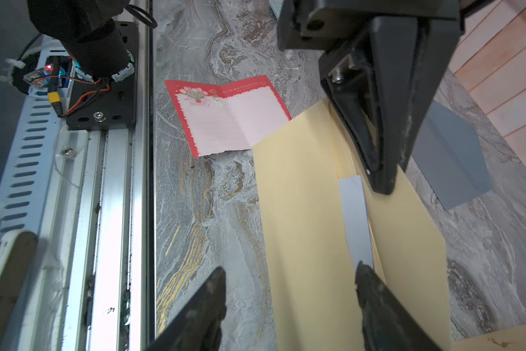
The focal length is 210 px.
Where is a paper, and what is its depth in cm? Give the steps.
Pixel: (230, 115)
Opposite edges: (179, 119), (283, 102)
Span in the image = √((283 - 179)² + (119 - 102)²) = 105 px
Real span ≈ 16.6 cm
Depth = focal length · real span / span in the image = 210 · 16.6 / 105 = 33.2 cm
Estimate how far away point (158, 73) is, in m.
0.344
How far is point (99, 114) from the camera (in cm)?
27.7
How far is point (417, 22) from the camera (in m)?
0.104
